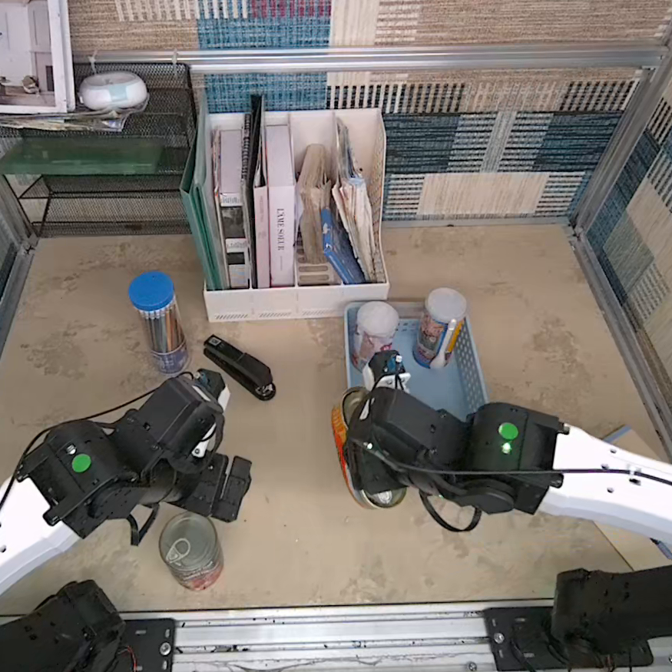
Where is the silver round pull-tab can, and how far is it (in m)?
(189, 544), 0.735 m
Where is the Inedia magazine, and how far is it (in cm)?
(3, 38), 79.8 cm
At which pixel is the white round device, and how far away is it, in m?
(106, 90), 0.874 m
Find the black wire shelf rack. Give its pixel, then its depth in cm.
(88, 173), 99.4 cm
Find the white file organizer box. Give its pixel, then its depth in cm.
(297, 204), 95.7 cm
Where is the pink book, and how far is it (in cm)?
(276, 245), 101.3 cm
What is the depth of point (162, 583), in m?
0.805
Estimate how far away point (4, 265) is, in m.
1.205
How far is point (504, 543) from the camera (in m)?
0.837
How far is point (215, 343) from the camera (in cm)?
100.7
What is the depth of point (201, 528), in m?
0.751
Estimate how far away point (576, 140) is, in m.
1.121
